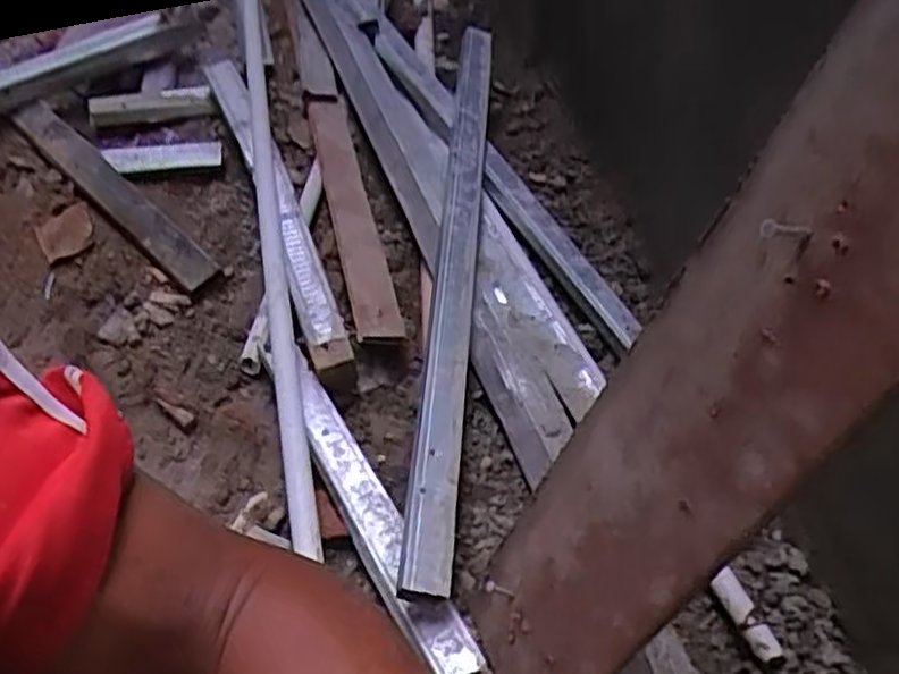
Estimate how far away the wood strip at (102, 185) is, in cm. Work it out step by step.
Edges: (23, 108), (206, 281)
Actual size ≈ 22.8 cm
Apparent size = √((206 − 23)² + (281 − 108)²) = 252 px
Focal length ≈ 860 px
Distance from the camera = focal length × actual size / apparent size = 860 × 22.8 / 252 = 77.8 cm
